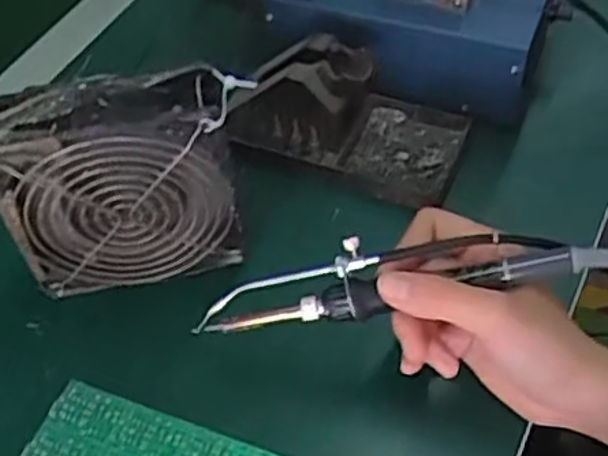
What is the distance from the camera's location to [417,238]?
415 mm

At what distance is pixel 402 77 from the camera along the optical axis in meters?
0.524

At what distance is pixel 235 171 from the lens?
535mm

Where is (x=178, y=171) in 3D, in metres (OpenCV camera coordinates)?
(-0.064, -0.029, 0.413)

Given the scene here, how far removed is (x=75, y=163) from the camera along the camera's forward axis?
39.7 cm

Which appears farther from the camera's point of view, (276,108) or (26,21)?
(26,21)

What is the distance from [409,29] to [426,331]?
0.213 metres

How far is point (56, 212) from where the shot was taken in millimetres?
424

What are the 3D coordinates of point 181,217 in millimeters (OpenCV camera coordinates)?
(-67, -6, 442)

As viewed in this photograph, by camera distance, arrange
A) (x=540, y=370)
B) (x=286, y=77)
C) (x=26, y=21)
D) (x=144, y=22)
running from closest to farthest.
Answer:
(x=540, y=370) → (x=286, y=77) → (x=144, y=22) → (x=26, y=21)

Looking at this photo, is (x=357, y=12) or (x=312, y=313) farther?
(x=357, y=12)

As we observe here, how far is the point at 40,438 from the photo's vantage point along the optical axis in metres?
0.405

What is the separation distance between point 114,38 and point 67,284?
32.2 cm

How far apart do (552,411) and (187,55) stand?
1.547 ft

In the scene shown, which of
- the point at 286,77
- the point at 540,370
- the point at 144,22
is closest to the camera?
the point at 540,370

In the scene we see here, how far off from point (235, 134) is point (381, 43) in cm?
11.1

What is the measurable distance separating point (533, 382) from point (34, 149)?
0.258m

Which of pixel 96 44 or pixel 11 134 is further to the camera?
pixel 96 44

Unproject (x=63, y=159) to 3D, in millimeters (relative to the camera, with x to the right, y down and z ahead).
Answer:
(-116, -33, 393)

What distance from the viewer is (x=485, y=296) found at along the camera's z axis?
36.9 cm

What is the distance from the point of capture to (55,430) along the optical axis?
406 millimetres

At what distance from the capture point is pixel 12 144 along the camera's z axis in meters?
0.387

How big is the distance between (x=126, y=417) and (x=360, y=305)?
0.132 meters
